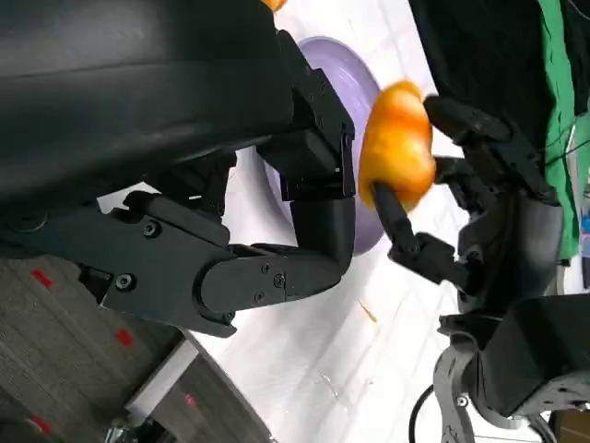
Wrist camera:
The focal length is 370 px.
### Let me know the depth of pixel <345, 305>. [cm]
37.6 cm

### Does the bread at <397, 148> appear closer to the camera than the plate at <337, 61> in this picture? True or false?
true

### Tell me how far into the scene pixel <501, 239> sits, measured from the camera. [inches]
8.4 in

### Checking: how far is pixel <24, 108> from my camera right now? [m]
0.047 m

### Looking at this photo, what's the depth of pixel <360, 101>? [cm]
38.1 cm

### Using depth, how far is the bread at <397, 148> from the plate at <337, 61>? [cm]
17.5 cm

